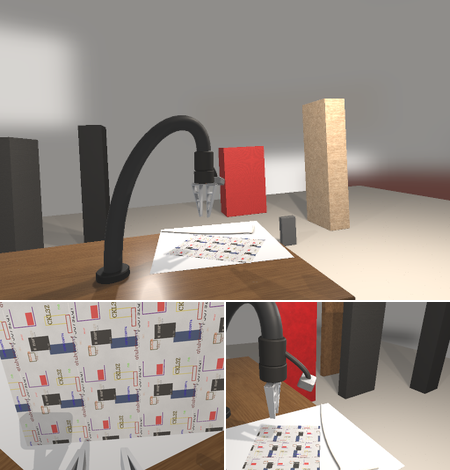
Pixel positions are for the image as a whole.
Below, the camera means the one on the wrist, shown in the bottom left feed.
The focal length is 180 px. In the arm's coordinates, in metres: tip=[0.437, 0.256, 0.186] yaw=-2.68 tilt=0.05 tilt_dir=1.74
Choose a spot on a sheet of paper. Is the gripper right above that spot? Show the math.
Sheet of paper: pixel (122, 367)
Spot straight below the gripper: (101, 393)
Error right in the picture ≈ 0.025 m
Error up in the picture ≈ 0.033 m
Picture right, in the arm's axes = (cos(yaw), sin(yaw)) = (cos(-2.68), sin(-2.68)) = (-0.895, -0.445)
Picture up, in the arm's axes = (-sin(yaw), cos(yaw)) = (0.445, -0.895)
Move = error right × picture right + error up × picture up = 0.025 × (-0.895, -0.445) + 0.033 × (0.445, -0.895) = (-0.008, -0.041) m
New position = tip + move = (0.437, 0.256) + (-0.008, -0.041) = (0.429, 0.215) m
Distance to move = √((-0.008)² + (-0.041)²) = 0.042 m
Lined up (within 0.02 m)? 0.042 ≥ 0.02, so no
